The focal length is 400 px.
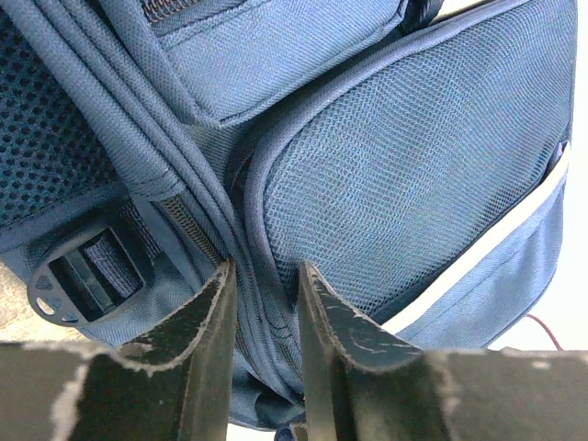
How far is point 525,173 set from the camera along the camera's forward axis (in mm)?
232

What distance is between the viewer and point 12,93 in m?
0.11

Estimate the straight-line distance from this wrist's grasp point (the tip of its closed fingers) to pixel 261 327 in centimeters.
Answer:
2.3

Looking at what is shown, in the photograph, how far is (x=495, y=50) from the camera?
0.607 ft

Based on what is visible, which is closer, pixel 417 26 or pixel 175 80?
pixel 175 80

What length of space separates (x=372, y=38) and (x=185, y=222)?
0.10 m

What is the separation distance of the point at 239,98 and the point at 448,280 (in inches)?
5.83

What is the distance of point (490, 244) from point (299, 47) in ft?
0.52

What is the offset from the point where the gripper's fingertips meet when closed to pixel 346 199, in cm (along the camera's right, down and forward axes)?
(3.0, -2.7, 0.4)

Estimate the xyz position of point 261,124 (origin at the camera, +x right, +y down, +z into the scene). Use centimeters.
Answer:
(-1.1, -3.3, 13.6)

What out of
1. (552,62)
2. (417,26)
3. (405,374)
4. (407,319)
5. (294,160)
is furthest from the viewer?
(552,62)

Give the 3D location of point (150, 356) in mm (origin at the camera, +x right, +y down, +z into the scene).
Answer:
(-25, 23, 66)

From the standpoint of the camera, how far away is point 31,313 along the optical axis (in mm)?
170

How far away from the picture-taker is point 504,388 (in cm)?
3.3

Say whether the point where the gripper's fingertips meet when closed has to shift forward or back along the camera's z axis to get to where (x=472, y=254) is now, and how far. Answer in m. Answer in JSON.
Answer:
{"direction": "forward", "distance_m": 0.068}

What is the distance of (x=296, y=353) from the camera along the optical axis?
162 millimetres

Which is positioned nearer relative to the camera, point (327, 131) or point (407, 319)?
point (327, 131)

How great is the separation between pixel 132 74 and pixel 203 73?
0.067 ft

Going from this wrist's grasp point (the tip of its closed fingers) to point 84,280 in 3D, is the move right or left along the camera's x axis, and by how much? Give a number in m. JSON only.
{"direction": "left", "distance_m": 0.066}

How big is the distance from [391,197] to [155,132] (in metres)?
0.10

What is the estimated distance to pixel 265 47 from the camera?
0.12 meters

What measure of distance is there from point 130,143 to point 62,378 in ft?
0.29

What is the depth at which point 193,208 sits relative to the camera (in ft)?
0.41

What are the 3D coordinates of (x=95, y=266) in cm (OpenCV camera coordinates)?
(-7.2, 1.7, 14.0)

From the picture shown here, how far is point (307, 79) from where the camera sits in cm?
13.6

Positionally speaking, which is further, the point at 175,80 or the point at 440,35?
the point at 440,35

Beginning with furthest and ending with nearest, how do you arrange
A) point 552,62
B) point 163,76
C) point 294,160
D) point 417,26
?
point 552,62
point 417,26
point 294,160
point 163,76
